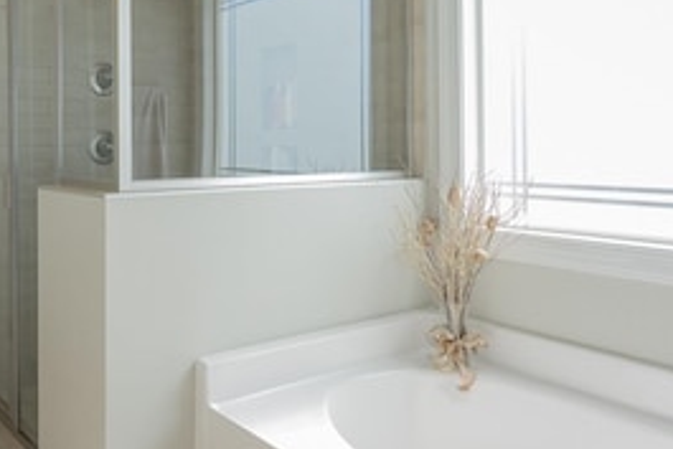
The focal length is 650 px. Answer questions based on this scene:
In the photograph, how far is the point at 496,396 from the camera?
6.89 feet

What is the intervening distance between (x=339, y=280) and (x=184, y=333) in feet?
1.90

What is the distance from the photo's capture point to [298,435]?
1.67 m

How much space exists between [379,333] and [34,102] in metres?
1.46

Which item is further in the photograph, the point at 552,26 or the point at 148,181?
the point at 552,26

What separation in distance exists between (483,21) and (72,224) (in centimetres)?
151

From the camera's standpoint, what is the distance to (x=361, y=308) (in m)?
2.24

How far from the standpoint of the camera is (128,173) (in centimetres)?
164

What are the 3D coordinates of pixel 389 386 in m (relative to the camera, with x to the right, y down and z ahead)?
(0.13, 0.47, 2.09)

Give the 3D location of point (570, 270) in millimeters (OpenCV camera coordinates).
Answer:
(662, 114, 2140)

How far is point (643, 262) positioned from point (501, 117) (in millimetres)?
618

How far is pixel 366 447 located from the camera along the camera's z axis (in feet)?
6.68

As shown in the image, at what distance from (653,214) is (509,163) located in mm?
442

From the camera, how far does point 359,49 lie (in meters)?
2.31

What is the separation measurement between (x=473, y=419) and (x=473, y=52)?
3.83ft

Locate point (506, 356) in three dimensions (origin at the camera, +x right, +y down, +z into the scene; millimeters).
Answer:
(501, 394, 2263)

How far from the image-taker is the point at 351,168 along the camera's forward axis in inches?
89.3

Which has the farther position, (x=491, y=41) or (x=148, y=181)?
(x=491, y=41)

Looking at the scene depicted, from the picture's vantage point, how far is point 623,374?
6.62ft

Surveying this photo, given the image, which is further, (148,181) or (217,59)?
(217,59)

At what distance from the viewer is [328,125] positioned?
223 centimetres
